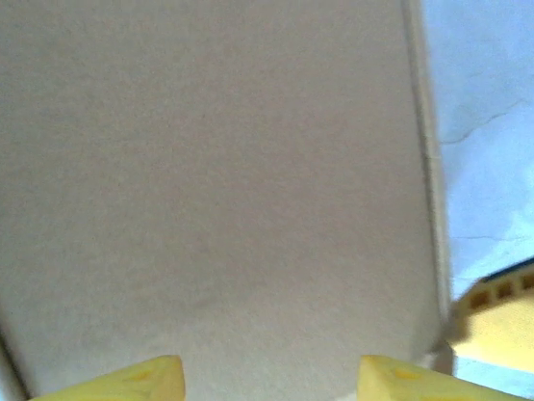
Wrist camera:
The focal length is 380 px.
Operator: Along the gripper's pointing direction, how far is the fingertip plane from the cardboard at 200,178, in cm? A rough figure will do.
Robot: 4 cm
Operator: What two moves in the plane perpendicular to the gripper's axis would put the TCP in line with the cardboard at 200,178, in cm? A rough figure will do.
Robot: 2 cm to the left and 4 cm up
